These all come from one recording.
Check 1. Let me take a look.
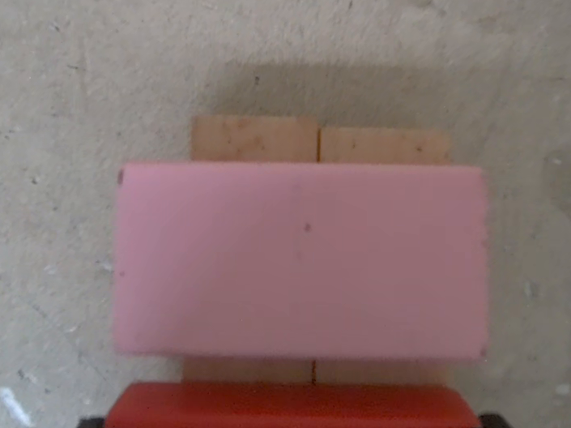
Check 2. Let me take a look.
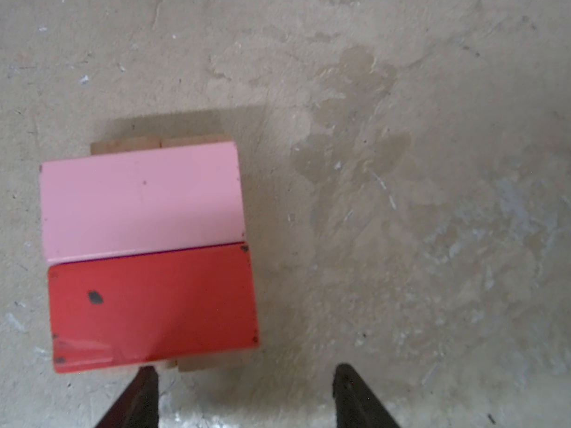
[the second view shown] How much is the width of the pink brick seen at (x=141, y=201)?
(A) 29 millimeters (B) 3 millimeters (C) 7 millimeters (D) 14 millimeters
A
